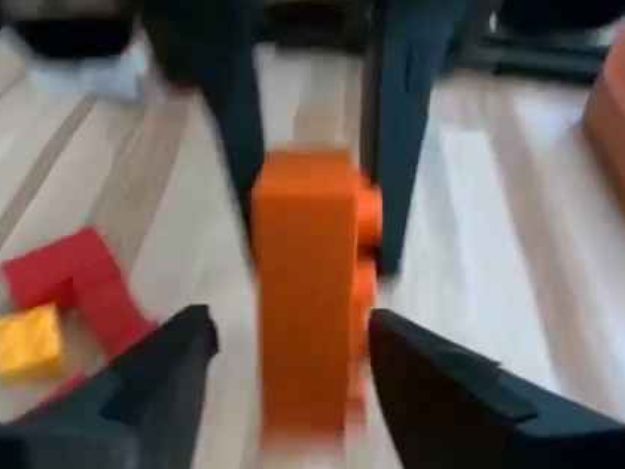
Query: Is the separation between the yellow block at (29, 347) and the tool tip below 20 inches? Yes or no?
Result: Yes
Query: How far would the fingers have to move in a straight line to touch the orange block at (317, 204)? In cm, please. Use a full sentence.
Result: The orange block at (317, 204) sits 3.3 centimeters from the gripper's fingertips.
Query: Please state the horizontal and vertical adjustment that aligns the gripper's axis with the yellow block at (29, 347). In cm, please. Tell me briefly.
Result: Go 12.5 centimeters to the left and 8.3 centimeters down.
